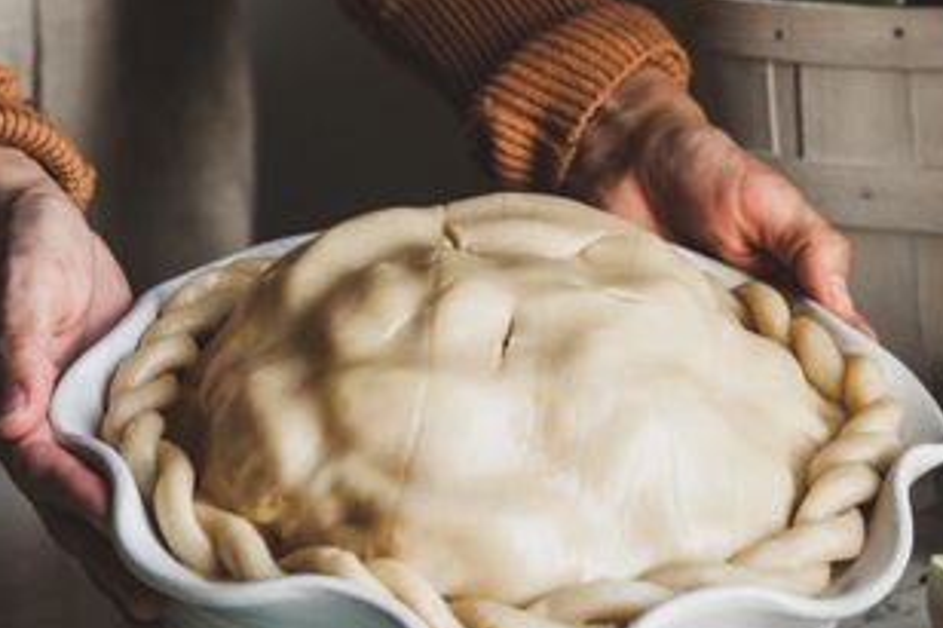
| the raw pie crust camera range | 109 cm. |
